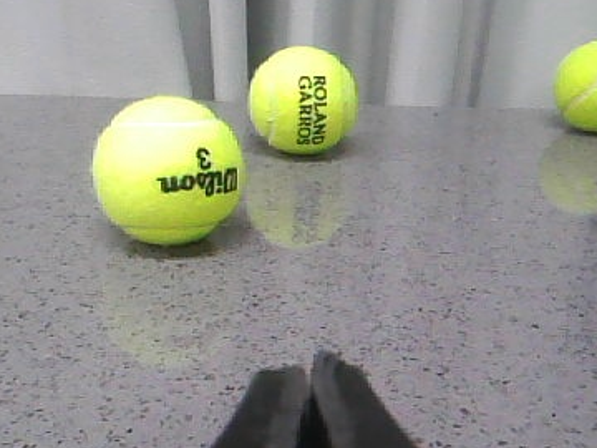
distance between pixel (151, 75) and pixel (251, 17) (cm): 9.1
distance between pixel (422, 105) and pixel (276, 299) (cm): 36.8
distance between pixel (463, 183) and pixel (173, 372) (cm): 25.7
